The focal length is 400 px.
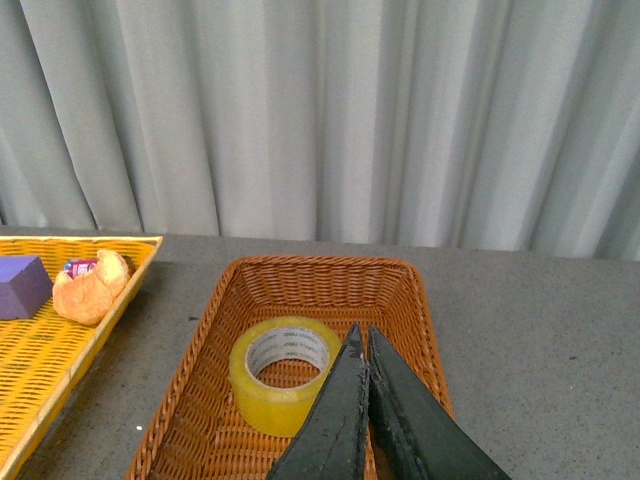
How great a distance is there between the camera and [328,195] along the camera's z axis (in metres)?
0.667

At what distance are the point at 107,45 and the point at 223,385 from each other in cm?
50.1

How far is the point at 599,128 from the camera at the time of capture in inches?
22.10

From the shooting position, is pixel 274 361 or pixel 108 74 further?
pixel 108 74

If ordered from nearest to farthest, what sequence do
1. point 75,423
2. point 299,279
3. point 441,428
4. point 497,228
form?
1. point 441,428
2. point 75,423
3. point 299,279
4. point 497,228

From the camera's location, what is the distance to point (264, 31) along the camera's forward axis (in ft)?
1.677

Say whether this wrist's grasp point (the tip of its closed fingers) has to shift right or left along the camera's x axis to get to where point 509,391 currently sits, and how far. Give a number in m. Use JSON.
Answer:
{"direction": "right", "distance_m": 0.191}

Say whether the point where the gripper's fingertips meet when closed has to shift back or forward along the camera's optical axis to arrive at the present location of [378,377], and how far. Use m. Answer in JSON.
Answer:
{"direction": "back", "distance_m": 0.021}

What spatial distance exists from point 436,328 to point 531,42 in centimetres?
39.7

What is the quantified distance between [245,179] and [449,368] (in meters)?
0.414

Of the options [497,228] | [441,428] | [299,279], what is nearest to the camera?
[441,428]

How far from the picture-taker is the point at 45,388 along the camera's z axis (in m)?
0.415

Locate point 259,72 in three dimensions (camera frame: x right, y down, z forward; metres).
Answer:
(-0.084, -0.237, 0.545)

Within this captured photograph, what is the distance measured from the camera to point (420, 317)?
419 millimetres

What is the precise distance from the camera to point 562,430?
378 millimetres

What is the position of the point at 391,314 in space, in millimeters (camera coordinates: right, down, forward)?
(88, 86, 493)

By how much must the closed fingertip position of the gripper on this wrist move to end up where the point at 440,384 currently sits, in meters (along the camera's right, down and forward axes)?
(0.096, 0.099, 0.244)

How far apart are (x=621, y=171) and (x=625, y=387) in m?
0.313

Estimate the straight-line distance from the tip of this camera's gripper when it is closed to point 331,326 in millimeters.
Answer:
391

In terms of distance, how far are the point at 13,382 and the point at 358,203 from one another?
503 millimetres

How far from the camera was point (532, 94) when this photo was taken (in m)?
0.544

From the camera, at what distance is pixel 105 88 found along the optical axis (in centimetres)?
59.2

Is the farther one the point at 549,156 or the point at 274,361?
the point at 549,156

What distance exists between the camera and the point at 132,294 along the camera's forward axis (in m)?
0.518

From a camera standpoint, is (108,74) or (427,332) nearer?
(427,332)

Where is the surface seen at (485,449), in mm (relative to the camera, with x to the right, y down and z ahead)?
(151, 187, 361)

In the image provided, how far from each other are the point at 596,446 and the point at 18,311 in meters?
0.656
